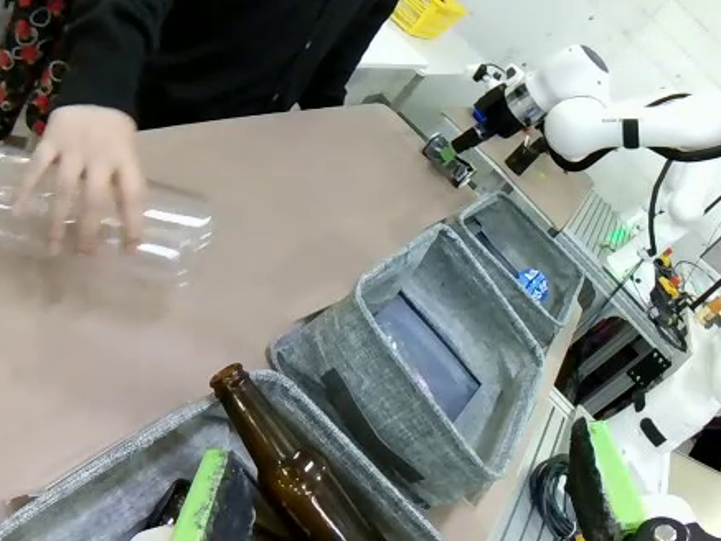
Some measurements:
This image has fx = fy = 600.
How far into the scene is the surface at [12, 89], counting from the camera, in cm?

142.6 centimetres.

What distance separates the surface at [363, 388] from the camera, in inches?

19.8 inches.

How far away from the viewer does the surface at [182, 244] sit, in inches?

18.8 inches.

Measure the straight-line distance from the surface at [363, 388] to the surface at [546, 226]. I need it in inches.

63.4 inches.

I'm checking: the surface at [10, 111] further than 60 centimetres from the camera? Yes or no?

Yes.

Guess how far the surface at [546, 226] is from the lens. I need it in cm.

196.5 centimetres.

